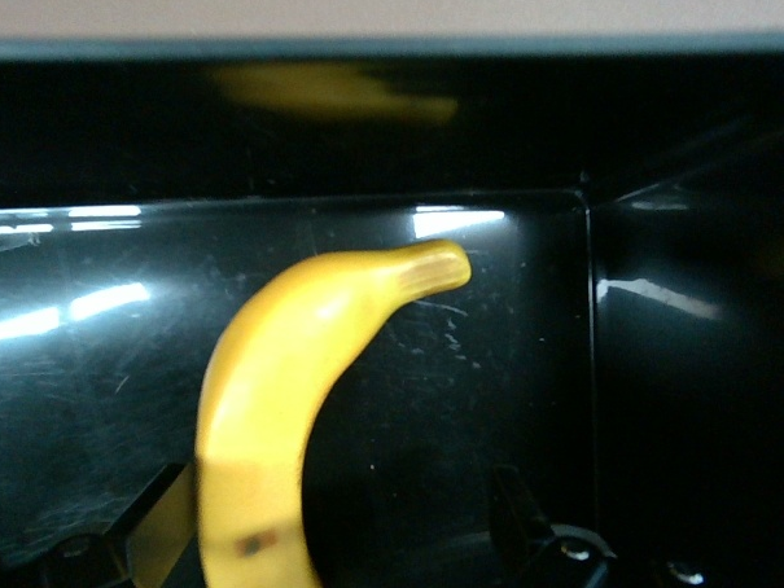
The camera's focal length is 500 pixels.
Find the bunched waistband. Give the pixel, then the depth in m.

I can't find the bunched waistband in this picture.

The banana located at x=280, y=377 closer than 0.02 metres to the fingertips? Answer yes or no.

No

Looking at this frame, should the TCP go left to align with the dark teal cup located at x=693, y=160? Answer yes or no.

No dark teal cup in view, so I can't say.

